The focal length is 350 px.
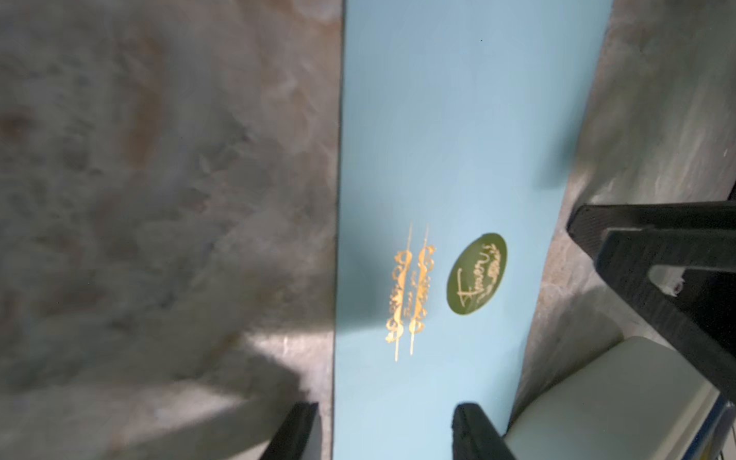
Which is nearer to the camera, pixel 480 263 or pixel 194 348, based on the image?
pixel 194 348

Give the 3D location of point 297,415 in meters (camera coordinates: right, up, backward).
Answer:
(-0.017, -0.043, -0.088)

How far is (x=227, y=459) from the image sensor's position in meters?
0.092

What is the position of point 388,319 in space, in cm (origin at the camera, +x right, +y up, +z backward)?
(0.7, -2.6, -10.9)

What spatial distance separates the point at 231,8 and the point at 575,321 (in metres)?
0.231

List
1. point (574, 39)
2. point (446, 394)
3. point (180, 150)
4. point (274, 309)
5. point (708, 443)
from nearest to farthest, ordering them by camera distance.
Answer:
point (180, 150) → point (274, 309) → point (574, 39) → point (446, 394) → point (708, 443)

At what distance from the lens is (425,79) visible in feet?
0.281

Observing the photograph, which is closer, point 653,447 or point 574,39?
point 574,39

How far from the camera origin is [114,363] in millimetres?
69

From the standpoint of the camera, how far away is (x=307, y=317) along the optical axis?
9.1 centimetres

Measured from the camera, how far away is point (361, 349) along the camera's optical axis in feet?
0.350

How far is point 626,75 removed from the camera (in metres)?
0.144

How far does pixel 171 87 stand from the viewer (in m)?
0.059

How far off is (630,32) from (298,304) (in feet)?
0.531

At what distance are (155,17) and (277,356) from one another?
2.79 inches

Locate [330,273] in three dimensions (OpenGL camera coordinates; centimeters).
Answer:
(-0.9, -1.0, -9.0)

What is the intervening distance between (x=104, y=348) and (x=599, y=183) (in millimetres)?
194

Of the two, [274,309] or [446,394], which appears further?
[446,394]

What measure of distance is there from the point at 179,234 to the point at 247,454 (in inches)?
2.42

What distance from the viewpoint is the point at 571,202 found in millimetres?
154

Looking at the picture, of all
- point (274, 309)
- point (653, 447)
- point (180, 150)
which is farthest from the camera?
point (653, 447)

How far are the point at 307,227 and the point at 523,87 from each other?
0.081 m

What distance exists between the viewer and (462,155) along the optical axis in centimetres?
10.2
